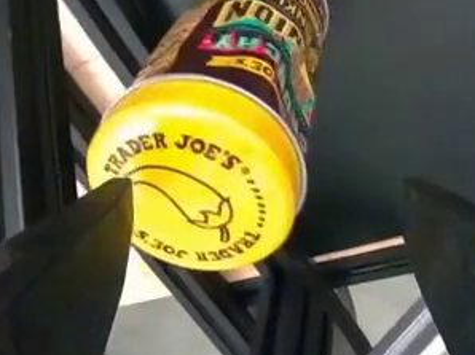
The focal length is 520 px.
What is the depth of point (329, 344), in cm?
23.2
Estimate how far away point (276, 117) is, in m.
0.109
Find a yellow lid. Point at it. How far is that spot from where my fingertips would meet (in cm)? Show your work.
Where the fingertips would meet: pixel (269, 198), depth ≈ 11.0 cm
Yellow lid: pixel (190, 137), depth ≈ 10.6 cm
Forward = object depth − fingertip depth = 10.6 − 11.0 = -0.4 cm
Right of the fingertips ≈ -1.6 cm
Down from the fingertips ≈ -1.3 cm
Total distance = √(forward² + right² + down²) = √((-0.4)² + (-1.6)² + (-1.3)²) = 2.1 cm
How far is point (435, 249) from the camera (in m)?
0.091
